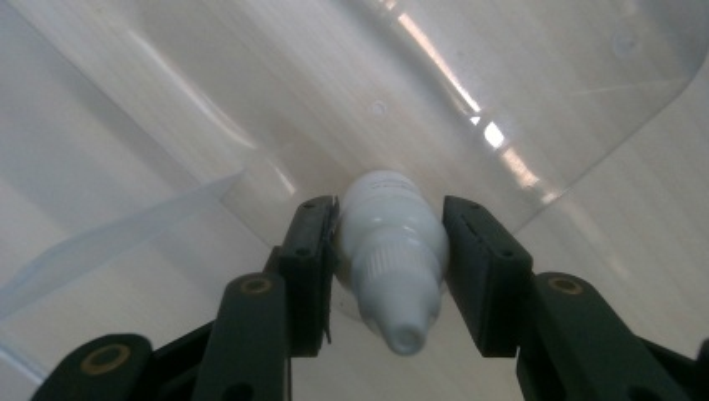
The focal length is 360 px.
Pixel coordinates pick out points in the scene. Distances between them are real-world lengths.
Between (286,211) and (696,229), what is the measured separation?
0.167 metres

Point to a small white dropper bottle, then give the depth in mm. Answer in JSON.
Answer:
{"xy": [390, 258], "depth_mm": 73}

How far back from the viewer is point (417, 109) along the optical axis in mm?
135

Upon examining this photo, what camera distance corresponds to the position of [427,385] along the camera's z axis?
167mm

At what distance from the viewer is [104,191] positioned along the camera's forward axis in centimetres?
14.3

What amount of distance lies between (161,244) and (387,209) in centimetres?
11.0

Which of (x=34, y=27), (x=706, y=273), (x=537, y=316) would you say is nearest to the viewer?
(x=537, y=316)

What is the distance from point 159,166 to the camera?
141 millimetres

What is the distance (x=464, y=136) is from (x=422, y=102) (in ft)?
0.067

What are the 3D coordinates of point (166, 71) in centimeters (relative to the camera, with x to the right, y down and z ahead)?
(-6.9, -4.7, 13.2)

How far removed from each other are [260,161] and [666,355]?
4.97 inches

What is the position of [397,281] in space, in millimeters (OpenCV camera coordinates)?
(8, 15, 69)

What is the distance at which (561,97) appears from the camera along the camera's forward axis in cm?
13.4

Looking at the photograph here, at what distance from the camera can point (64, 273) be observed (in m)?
0.152

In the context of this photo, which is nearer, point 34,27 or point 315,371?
point 34,27

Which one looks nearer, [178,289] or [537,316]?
[537,316]

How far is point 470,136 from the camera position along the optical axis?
138 millimetres

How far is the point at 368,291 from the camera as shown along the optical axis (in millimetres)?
71
